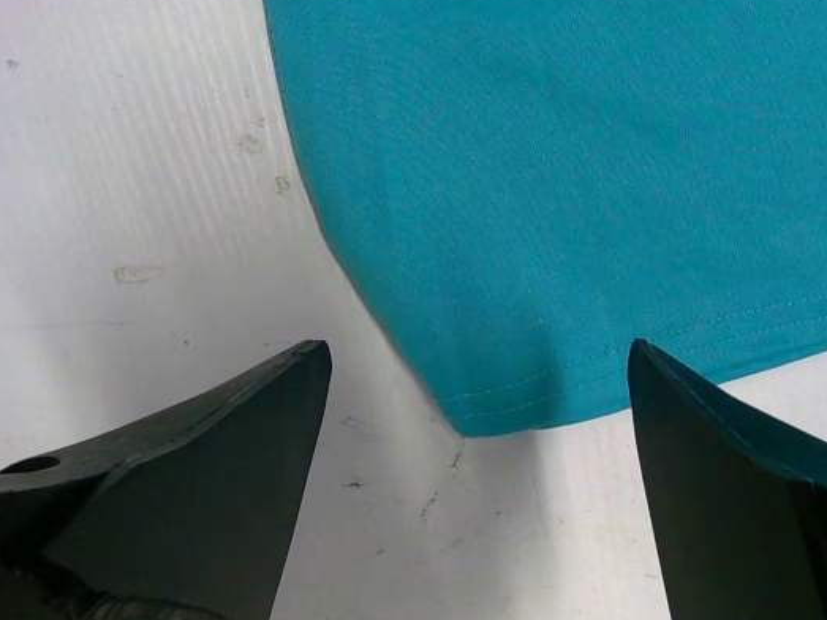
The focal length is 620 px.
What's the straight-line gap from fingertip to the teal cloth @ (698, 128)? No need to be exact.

11cm

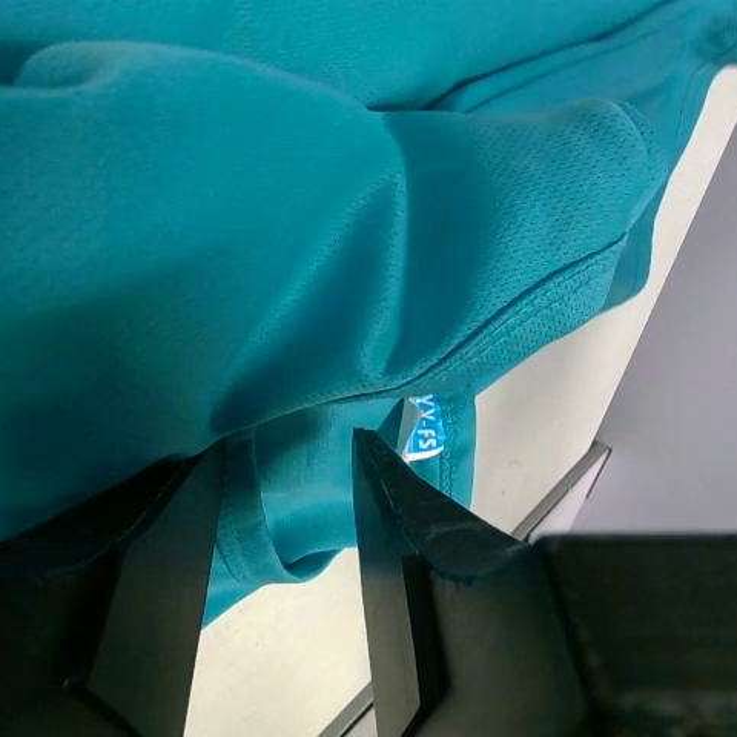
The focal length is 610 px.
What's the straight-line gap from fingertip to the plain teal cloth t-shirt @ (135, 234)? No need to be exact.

7cm

